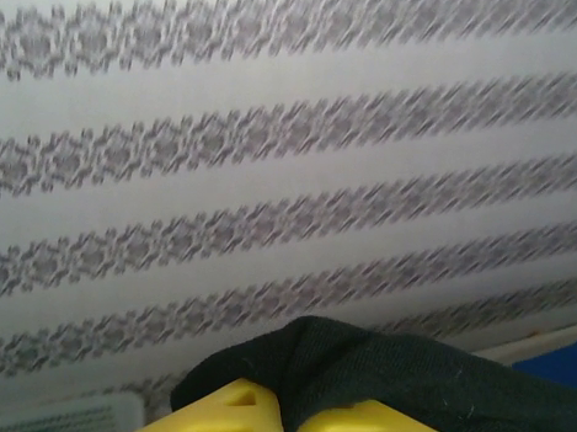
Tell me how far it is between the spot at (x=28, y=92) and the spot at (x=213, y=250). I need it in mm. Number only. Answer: 304
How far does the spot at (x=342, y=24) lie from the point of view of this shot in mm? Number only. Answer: 613
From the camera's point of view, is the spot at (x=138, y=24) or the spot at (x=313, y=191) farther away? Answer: spot at (x=313, y=191)
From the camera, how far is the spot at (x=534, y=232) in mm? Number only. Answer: 859
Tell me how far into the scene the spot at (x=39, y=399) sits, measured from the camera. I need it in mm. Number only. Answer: 708
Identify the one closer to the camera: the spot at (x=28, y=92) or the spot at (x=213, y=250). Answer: spot at (x=28, y=92)
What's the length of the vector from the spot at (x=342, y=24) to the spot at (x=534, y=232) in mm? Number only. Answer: 520
